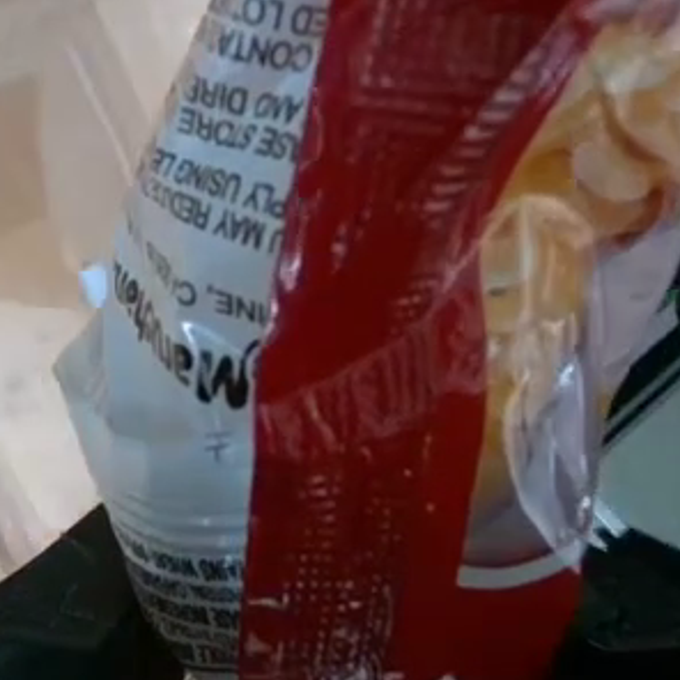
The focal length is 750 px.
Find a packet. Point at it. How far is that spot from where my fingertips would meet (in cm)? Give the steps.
Where the fingertips would meet: pixel (300, 491), depth ≈ 11.0 cm
Packet: pixel (451, 109), depth ≈ 5.8 cm
Forward = object depth − fingertip depth = 5.8 − 11.0 = -5.2 cm
Right of the fingertips ≈ 0.7 cm
Down from the fingertips ≈ -3.9 cm
Total distance = √(forward² + right² + down²) = √((-5.2)² + 0.7² + (-3.9)²) = 6.5 cm
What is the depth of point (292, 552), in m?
0.062
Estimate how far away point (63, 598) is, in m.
0.064
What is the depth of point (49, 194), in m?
0.245
